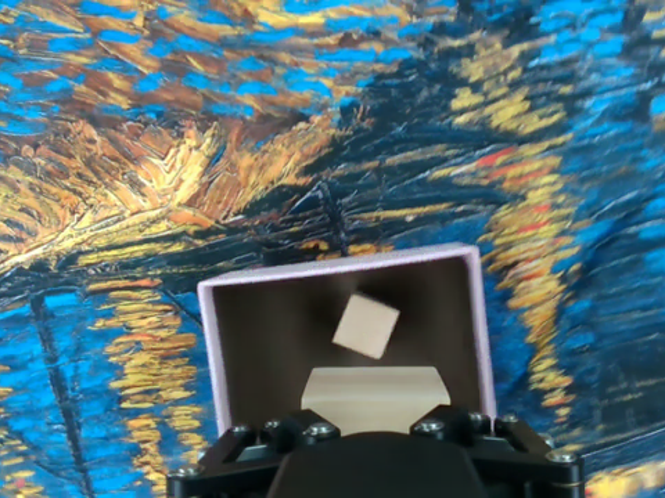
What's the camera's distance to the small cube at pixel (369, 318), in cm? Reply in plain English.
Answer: The depth of the small cube at pixel (369, 318) is 36.9 cm.
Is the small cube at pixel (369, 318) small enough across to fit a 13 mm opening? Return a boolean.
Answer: False
